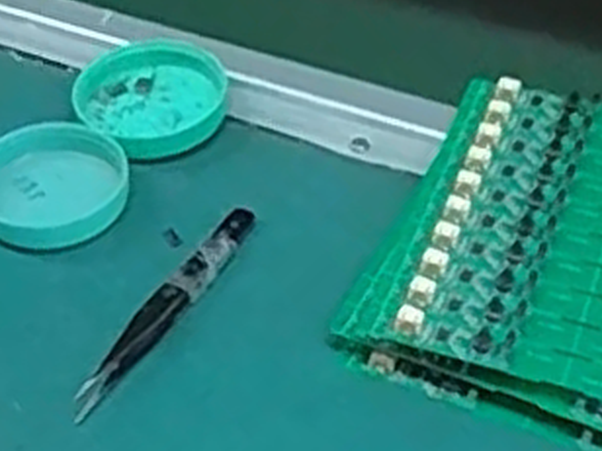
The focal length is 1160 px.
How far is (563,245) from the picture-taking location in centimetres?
42.3

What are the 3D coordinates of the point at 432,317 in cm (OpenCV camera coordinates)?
(4.4, 3.2, 39.9)

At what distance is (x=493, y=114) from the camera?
468mm

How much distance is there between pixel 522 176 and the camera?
1.466 ft

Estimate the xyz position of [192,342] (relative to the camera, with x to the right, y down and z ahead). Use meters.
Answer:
(-0.040, 0.043, 0.417)

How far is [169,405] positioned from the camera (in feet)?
1.299

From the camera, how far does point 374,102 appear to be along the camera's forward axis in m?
0.520

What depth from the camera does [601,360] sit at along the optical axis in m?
0.389

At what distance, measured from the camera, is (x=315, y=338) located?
1.383 feet

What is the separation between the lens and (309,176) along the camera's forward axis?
491mm

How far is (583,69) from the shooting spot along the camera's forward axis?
63.3 centimetres

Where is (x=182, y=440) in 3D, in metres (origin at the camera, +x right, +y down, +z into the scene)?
(-0.040, 0.073, 0.385)
